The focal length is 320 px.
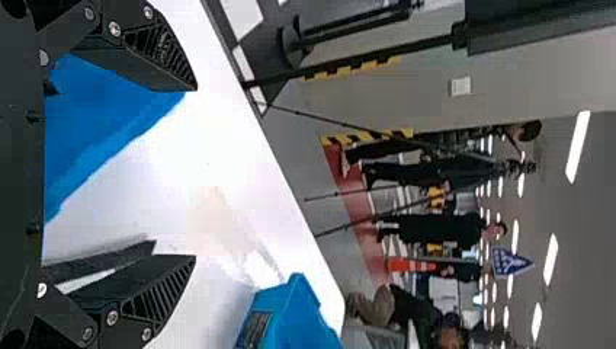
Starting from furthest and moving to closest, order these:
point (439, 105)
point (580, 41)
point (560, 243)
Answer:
1. point (560, 243)
2. point (439, 105)
3. point (580, 41)

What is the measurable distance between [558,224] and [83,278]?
18.511 ft

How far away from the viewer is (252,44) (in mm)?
1954

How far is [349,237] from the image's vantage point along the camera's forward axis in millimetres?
3361

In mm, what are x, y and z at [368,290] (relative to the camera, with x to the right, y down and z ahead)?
(742, 1448, 3888)

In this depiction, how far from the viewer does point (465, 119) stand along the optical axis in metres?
2.347

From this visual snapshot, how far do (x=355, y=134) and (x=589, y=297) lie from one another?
3559mm

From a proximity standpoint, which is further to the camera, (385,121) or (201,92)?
(385,121)

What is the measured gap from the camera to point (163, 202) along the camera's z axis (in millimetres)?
355

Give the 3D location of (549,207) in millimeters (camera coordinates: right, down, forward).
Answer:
(3648, 512, 4705)

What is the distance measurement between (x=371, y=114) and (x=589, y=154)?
302.8cm

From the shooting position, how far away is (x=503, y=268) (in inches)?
193.60

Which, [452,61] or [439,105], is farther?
[439,105]

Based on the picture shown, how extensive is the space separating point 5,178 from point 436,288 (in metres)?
8.578

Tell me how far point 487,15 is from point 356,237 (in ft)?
8.934

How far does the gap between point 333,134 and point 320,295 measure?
2.119m

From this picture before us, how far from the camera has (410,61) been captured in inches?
86.20

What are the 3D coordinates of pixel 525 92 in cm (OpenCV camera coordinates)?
(146.6, -54.9, 210.8)

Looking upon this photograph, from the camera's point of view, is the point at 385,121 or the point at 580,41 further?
the point at 385,121

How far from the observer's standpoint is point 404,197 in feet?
18.261

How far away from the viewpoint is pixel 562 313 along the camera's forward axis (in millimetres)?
4329

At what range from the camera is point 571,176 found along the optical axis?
402.7 cm

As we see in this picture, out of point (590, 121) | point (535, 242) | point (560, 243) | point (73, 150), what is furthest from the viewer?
point (535, 242)
